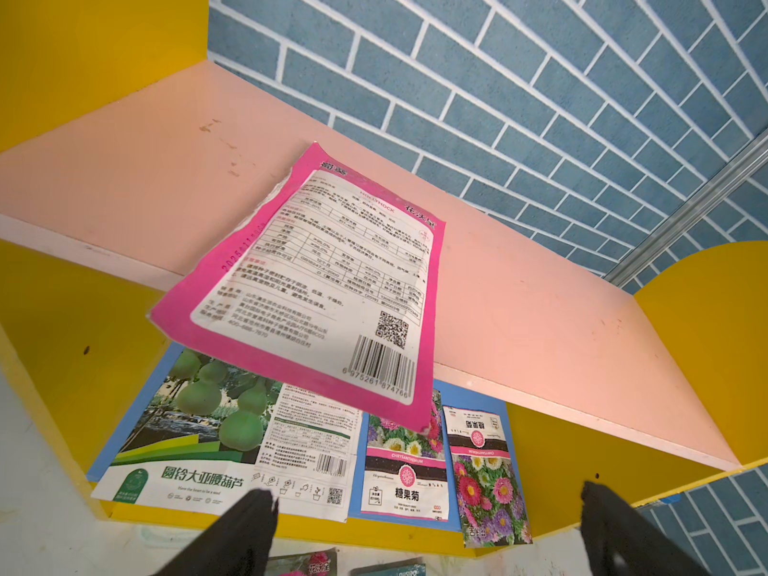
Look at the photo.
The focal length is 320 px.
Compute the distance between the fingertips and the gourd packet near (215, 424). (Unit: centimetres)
32.8
